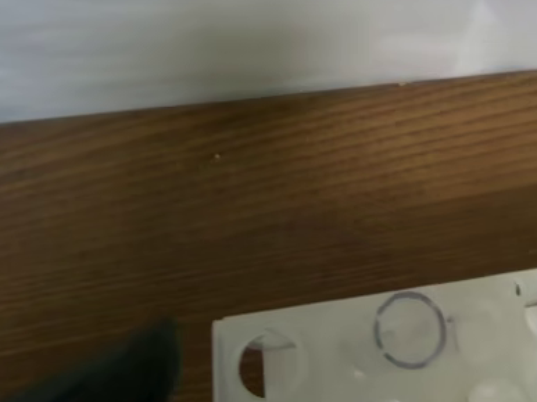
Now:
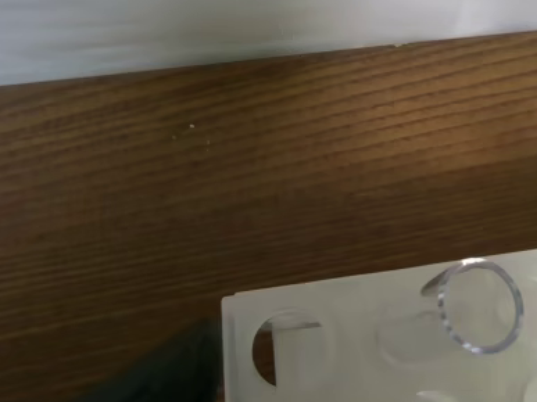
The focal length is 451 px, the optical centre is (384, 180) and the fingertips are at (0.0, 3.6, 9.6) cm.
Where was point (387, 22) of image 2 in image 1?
[390, 64]
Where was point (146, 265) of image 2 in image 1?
[175, 282]
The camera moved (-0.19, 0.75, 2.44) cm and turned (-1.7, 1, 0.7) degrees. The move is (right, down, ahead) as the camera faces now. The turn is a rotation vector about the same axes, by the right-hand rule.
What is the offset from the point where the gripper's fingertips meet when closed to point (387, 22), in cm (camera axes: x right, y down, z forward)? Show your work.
In image 1: (390, 64)
Lens distortion: small
Corrected for the turn = (390, 64) rotated by (1.7, -1, -0.7) degrees = (381, 50)
Shift in y = 50 − 22 = 28 px
Pixels from centre = 50 − 180 = -130 px
Depth = (focal length × move down − pixels from centre × move ahead) / shift = (451 × 0.75 − (-130) × 2.44) / 28 = (338.25 − (-317.2)) / 28 = 655.45 / 28 = 23.4 cm
Right of the camera = (x − centre x) × depth / focal length = (387 − 384) × 23.4 / 451 = 0.2 cm
Down from the camera = (y − centre y) × depth / focal length = (22 − 180) × 23.4 / 451 = -8.2 cm
From the fingertips = (right, down, depth) − fingertips = (0.2, -8.2, 23.4) − (0.0, 3.6, 9.6) = (0.2, -11.8, 13.8) cm
Is that point where the fingertips would close? no
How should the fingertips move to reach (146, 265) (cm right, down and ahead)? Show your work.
In image 1: (175, 282)
Lens distortion: small
Corrected for the turn = (175, 282) rotated by (1.7, -1, -0.7) degrees = (168, 271)
Shift in x = 168 − 146 = 22 px
Pixels from centre = 168 − 384 = -216 px
Depth = (focal length × move right − pixels from centre × move ahead) / shift = (451 × (-0.19) − (-216) × 2.44) / 22 = (-85.69 − (-527.04)) / 22 = 441.35 / 22 = 20.1 cm
Right of the camera = (x − centre x) × depth / focal length = (146 − 384) × 20.1 / 451 = -10.6 cm
Down from the camera = (y − centre y) × depth / focal length = (265 − 180) × 20.1 / 451 = 3.8 cm
From the fingertips = (right, down, depth) − fingertips = (-10.6, 3.8, 20.1) − (0.0, 3.6, 9.6) = (-10.6, 0.2, 10.5) cm
Is that point where the fingertips would close? no
